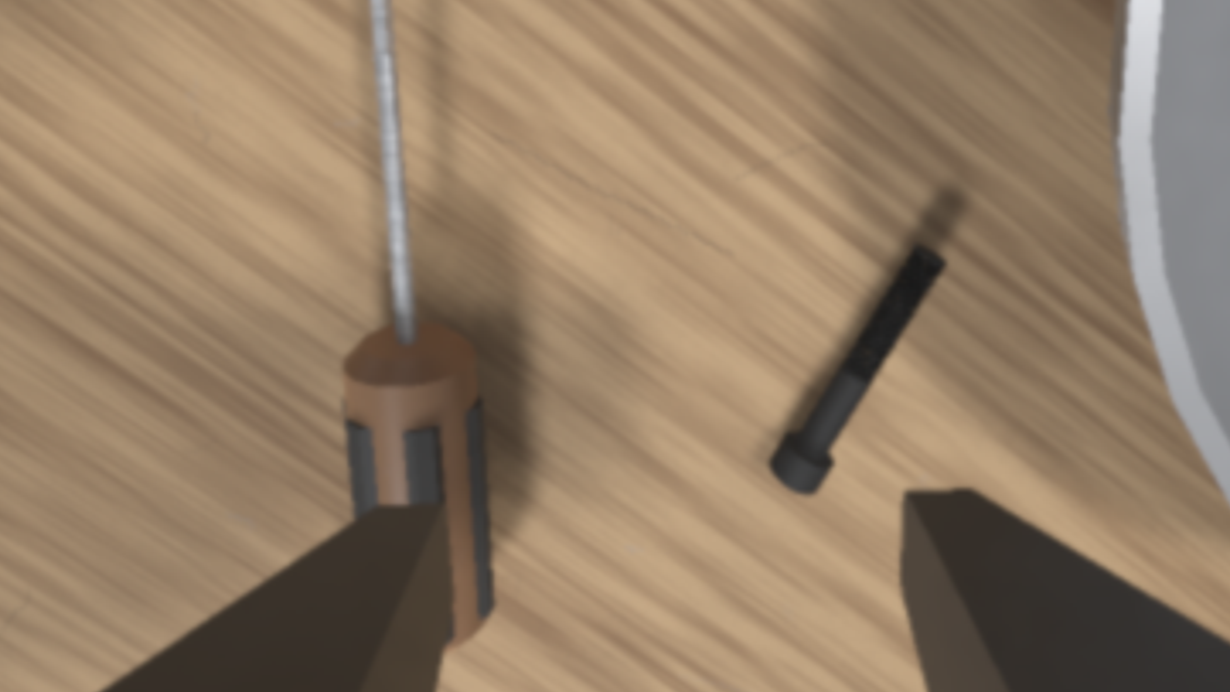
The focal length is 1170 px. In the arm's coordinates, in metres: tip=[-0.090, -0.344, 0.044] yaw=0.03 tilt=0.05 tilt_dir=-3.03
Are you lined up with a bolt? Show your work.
Bolt: at (853, 376)
Going straight down, the gripper lands at: (694, 259)
Gap right in the picture ≈ 0.025 m
Gap up in the picture ≈ -0.017 m
Picture right, in the arm's axes = (cos(yaw), sin(yaw)) = (cos(0.03), sin(0.03)) = (1.000, 0.030)
Picture up, in the arm's axes = (-sin(yaw), cos(yaw)) = (-0.030, 1.000)
Move = gap right × picture right + gap up × picture up = 0.025 × (1.000, 0.030) + (-0.017) × (-0.030, 1.000) = (0.026, -0.016) m
Target = tip + move = (-0.090, -0.344) + (0.026, -0.016) = (-0.064, -0.360) m
Length of the move = √(0.026² + (-0.016)²) = 0.031 m
Lined up (within 0.02 m)? 0.031 ≥ 0.02, so no
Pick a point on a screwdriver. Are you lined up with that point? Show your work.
Screwdriver: at (417, 386)
Going straight down, the gripper lands at: (694, 259)
Gap right in the picture ≈ -0.040 m
Gap up in the picture ≈ -0.012 m
Picture right, in the arm's axes = (cos(yaw), sin(yaw)) = (cos(0.03), sin(0.03)) = (1.000, 0.030)
Picture up, in the arm's axes = (-sin(yaw), cos(yaw)) = (-0.030, 1.000)
Move = gap right × picture right + gap up × picture up = -0.040 × (1.000, 0.030) + (-0.012) × (-0.030, 1.000) = (-0.040, -0.013) m
Target = tip + move = (-0.090, -0.344) + (-0.040, -0.013) = (-0.130, -0.357) m
Length of the move = √((-0.040)² + (-0.013)²) = 0.042 m
Lined up (within 0.02 m)? 0.042 ≥ 0.02, so no
